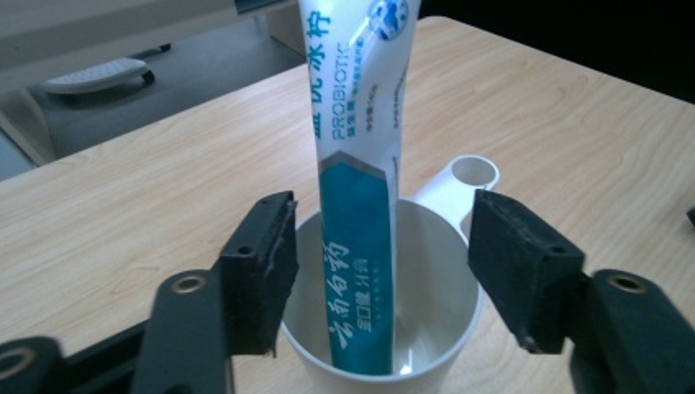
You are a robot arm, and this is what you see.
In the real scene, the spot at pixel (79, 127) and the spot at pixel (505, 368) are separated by 187 centimeters, point to point.
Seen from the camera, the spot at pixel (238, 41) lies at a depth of 204 centimeters.
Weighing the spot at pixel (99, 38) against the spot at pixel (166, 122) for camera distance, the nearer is the spot at pixel (166, 122).
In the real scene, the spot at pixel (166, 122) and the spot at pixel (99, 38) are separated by 105 centimeters, point to point.
